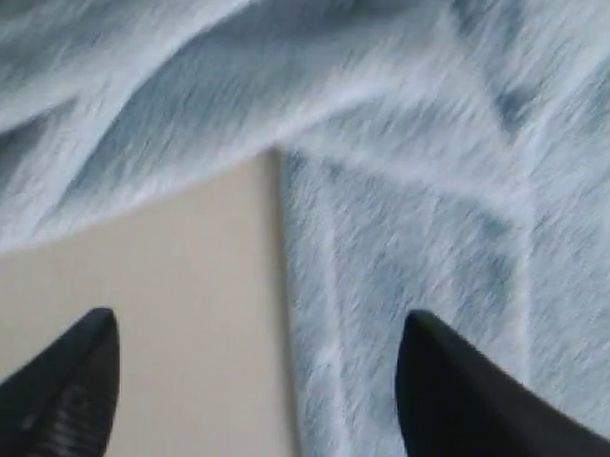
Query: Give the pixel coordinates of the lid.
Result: This photo doesn't show any lid.
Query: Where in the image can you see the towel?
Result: (428, 242)
